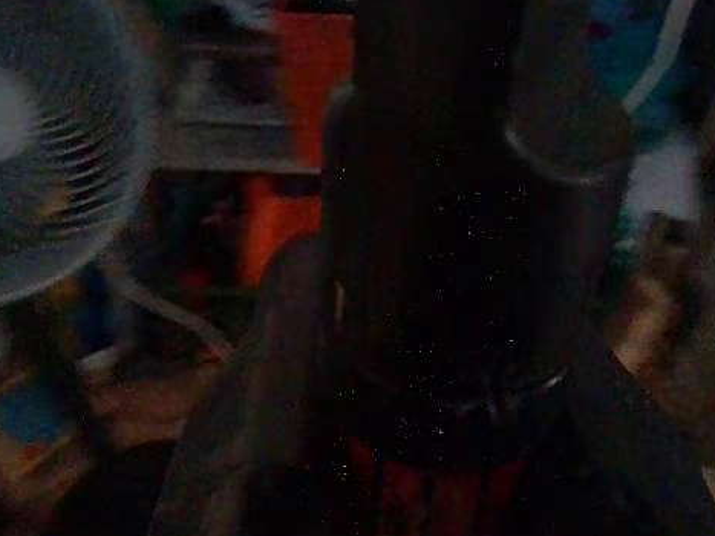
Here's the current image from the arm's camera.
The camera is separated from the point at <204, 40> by 862 mm.
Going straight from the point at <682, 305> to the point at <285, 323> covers 1062 mm.
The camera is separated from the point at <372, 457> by 63 mm.
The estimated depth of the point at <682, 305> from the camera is 991 mm.
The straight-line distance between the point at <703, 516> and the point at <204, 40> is 908 mm.
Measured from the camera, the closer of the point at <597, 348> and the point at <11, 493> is the point at <597, 348>.
